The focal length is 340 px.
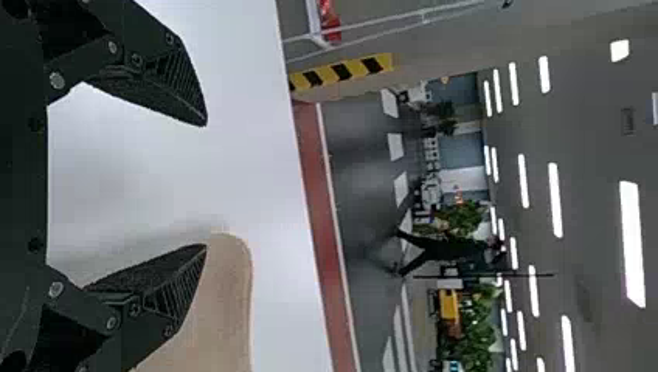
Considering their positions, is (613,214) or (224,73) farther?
(613,214)

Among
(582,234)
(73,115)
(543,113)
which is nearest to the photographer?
(73,115)

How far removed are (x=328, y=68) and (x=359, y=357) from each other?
2960 mm

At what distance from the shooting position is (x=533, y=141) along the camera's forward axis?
6.628 m

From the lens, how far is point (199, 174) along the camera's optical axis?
33.6cm

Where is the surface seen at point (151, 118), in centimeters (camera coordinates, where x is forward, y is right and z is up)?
(28.7, -15.3, 5.7)

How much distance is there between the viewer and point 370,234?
14.604 feet

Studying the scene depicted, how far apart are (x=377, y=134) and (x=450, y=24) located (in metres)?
3.915

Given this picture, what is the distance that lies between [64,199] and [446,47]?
1.964 m

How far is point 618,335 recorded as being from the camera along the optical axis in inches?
153.51

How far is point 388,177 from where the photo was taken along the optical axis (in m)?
6.165

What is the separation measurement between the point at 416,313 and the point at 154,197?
297.42 inches

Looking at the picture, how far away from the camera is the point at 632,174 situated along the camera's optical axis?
10.537 feet

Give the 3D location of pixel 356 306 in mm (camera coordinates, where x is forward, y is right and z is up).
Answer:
(3620, 291, -1313)

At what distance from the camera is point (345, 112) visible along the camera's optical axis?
157.37 inches

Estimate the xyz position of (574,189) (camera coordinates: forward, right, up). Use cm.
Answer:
(472.9, 349.1, -7.5)

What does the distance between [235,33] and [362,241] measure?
3788mm

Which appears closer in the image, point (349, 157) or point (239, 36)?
point (239, 36)

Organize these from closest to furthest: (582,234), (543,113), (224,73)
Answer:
(224,73), (582,234), (543,113)

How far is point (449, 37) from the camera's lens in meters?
1.812

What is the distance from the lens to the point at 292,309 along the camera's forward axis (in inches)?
19.15

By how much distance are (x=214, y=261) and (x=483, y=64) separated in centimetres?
245.5

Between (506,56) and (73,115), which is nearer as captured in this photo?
(73,115)
